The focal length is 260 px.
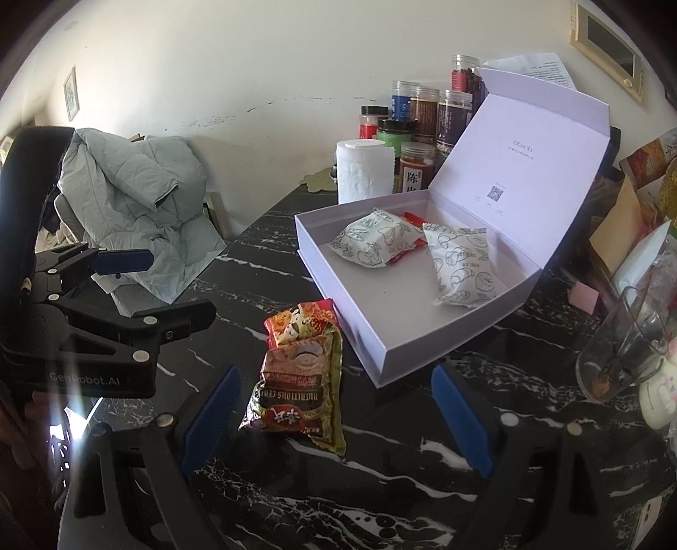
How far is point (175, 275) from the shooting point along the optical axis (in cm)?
64.9

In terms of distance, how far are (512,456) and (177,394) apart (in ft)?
0.871

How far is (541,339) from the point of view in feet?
0.755

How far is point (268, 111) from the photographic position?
55.9 centimetres

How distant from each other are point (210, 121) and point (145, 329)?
32.95 inches

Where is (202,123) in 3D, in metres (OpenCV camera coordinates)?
(-0.438, -0.553, 0.632)

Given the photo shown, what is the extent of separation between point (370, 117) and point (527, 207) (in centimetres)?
36.7

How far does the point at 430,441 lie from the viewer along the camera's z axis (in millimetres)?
175

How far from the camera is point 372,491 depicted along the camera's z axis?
0.150 m

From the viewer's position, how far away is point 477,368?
0.217 m

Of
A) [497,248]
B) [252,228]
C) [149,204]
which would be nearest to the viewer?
[497,248]

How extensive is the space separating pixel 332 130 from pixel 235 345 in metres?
0.549

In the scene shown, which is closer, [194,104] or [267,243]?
[267,243]

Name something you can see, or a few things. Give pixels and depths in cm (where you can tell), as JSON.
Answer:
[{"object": "gold-brown cereal packet", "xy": [300, 389], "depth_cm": 18.6}, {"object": "red cartoon snack packet", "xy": [295, 324], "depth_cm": 23.7}, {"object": "open white gift box", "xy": [416, 339], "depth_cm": 18.1}, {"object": "grey jacket", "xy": [139, 212], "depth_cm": 57.8}, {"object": "toilet roll", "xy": [364, 171], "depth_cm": 34.0}, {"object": "glass", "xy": [622, 351]}]

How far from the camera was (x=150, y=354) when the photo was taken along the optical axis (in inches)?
3.08

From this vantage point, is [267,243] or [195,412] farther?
[267,243]

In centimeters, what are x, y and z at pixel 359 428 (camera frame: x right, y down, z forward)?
(1.9, 10.9, 18.9)

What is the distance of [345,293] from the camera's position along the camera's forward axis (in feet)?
0.725
